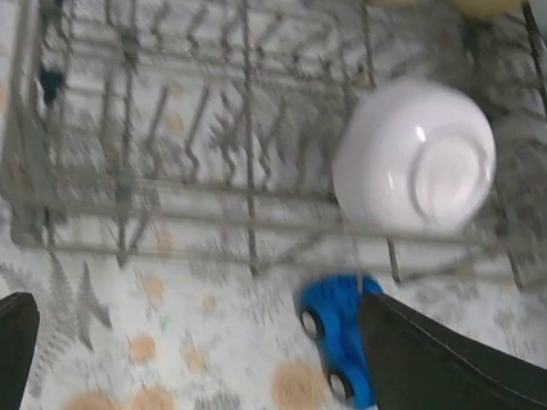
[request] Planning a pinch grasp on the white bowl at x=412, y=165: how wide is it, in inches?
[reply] Around 3.8 inches
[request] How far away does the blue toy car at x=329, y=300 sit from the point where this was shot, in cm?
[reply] Around 39.6 centimeters
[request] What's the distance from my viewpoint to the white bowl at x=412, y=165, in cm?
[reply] Around 33.0 centimeters
